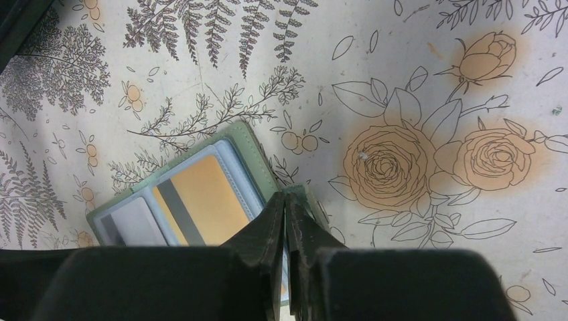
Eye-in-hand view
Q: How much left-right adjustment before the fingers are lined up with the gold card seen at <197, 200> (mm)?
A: 49 mm left, more or less.
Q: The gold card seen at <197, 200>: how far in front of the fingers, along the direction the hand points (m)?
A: The gold card seen at <197, 200> is 0.006 m ahead.
